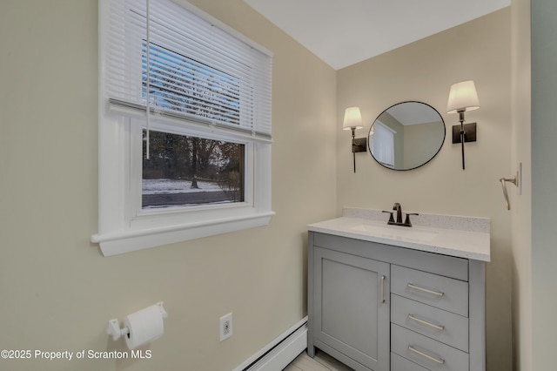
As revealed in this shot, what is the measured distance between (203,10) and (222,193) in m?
0.95

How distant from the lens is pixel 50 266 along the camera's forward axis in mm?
776

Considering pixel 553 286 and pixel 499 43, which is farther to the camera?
pixel 499 43

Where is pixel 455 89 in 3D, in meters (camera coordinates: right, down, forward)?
(1.14, -0.62, 1.49)

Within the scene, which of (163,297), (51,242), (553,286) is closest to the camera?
(553,286)

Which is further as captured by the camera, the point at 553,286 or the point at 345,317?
the point at 345,317

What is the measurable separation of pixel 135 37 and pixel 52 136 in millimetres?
508

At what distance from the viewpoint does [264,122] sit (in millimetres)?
1504

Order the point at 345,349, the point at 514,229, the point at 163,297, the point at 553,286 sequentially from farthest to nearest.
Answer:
the point at 345,349 → the point at 514,229 → the point at 163,297 → the point at 553,286

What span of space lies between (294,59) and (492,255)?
1.90 meters

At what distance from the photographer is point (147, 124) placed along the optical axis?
917mm

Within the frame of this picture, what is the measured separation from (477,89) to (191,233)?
1.99 meters

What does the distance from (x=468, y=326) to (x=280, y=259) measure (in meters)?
1.05

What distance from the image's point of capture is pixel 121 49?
0.91 meters

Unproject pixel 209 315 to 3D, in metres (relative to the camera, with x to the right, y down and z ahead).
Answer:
(-0.36, 0.68, 1.22)

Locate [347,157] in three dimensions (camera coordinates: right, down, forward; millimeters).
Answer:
(643, -263, 2160)

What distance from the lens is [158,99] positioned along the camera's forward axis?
3.41 feet

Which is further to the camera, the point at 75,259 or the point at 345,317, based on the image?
the point at 345,317

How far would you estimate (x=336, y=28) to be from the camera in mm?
1641

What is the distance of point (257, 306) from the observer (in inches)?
57.9

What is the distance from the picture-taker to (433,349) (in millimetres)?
1190

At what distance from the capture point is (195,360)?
3.79 ft

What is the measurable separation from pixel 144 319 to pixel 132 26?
3.84ft
